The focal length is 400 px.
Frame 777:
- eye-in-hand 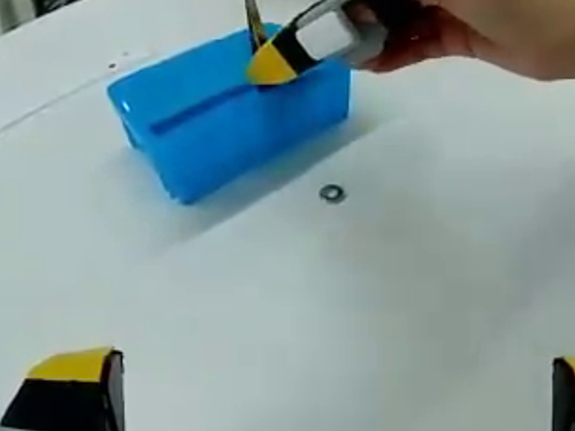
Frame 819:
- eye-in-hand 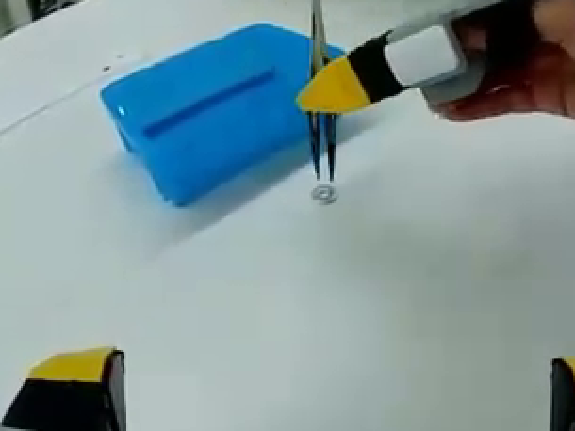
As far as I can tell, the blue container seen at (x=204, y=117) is 0.328 m from the camera.
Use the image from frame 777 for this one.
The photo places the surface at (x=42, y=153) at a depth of 0.324 m.
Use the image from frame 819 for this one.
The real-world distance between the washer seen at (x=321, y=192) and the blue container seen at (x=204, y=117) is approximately 0.136 m.
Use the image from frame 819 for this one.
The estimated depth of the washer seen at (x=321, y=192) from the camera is 0.258 m.
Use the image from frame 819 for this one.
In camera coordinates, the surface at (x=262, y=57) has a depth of 0.354 m.
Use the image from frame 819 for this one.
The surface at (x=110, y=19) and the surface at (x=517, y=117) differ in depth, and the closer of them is the surface at (x=517, y=117).
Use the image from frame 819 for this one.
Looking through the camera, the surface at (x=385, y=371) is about 0.173 m away.
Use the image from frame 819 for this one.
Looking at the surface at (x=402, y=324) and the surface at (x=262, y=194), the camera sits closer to the surface at (x=402, y=324).
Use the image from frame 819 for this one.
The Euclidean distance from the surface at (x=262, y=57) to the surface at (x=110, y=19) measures 0.437 m.
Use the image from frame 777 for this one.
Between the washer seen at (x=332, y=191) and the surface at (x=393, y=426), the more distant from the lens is the washer seen at (x=332, y=191).
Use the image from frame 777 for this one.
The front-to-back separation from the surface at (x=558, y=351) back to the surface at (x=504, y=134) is 0.120 m.
